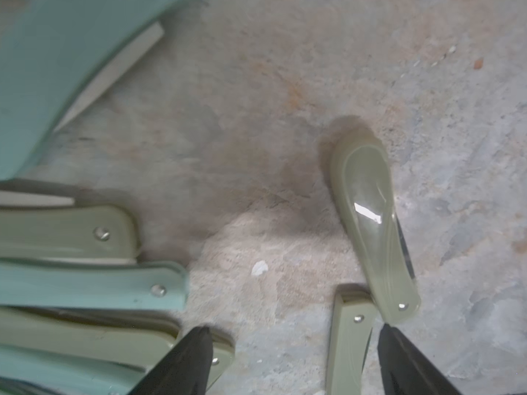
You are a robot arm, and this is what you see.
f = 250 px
Q: If the gripper moves 1.1 centimetres in the direction it points, is it still short of the glossy olive-green knife located at (x=369, y=225), or not?
A: Yes.
Q: gripper has to go left to reach the glossy olive-green knife located at (x=369, y=225)?
A: No.
Q: What is the up/down distance the TCP must travel in the tool frame to align with the glossy olive-green knife located at (x=369, y=225) in cm? Roughly is fine.
A: 3 up
